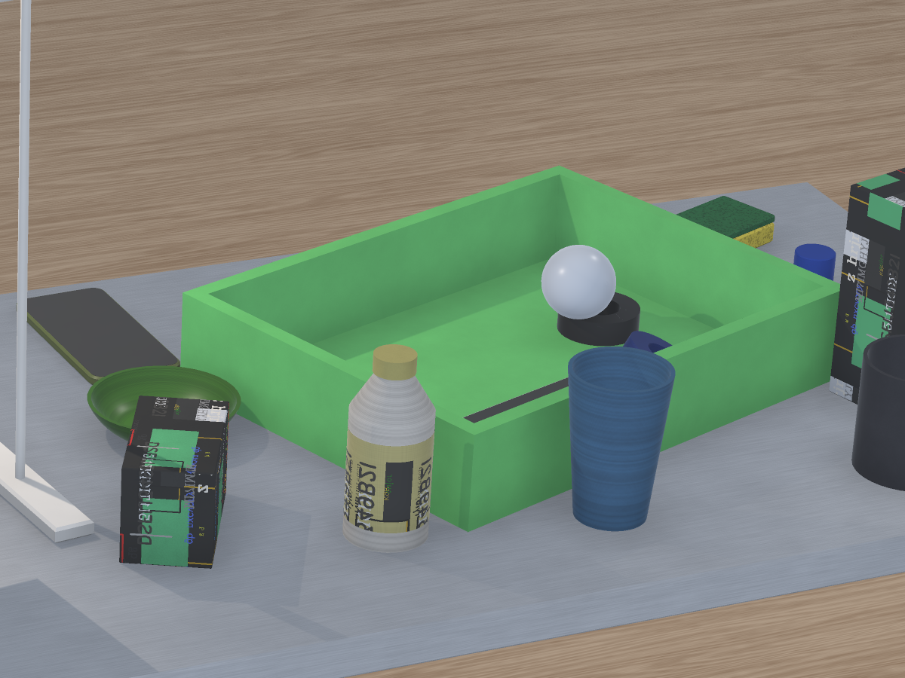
Distance from camera to the ball located at [578, 282]: does it exceed 600 cm? Write 1 for yes and 0 for no. 0
Estimate the camera's range to the cup located at [616, 433]. I need it in centimeters. Around 275 cm.
What's the depth to the box located at [173, 482] (centimeters)? Around 268 cm.
Tell me which of the surface at [702, 185] and the surface at [306, 298] is more distant from the lens. The surface at [702, 185].
Which is closer: the surface at [161, 360], the surface at [101, 273]? The surface at [161, 360].
Is the surface at [81, 346] farther from the camera than the surface at [128, 92]? Write 1 for yes and 0 for no. 0
Find the real distance, not the image one, between the surface at [101, 273] and the box located at [173, 482]. I need it in centimeters. Around 215 cm.
How far is the surface at [520, 642] from where the picture was taken (centimeters)? Around 269 cm.
